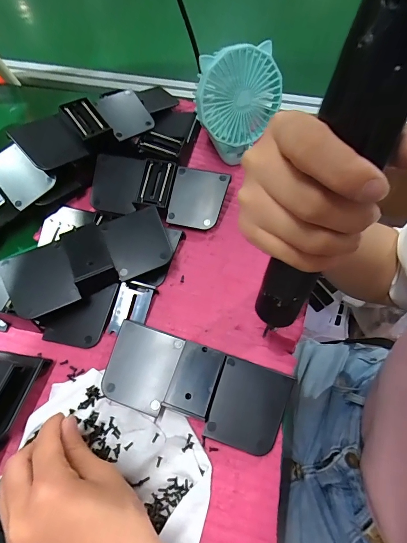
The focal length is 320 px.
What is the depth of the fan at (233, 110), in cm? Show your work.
Opposite edges: (238, 43), (238, 164)
Physical size: about 14.6 cm
Size in the image = 164 - 43 = 121 px
Depth = focal length * physical size / size in the image = 320 * 14.6 / 121 = 38.6 cm
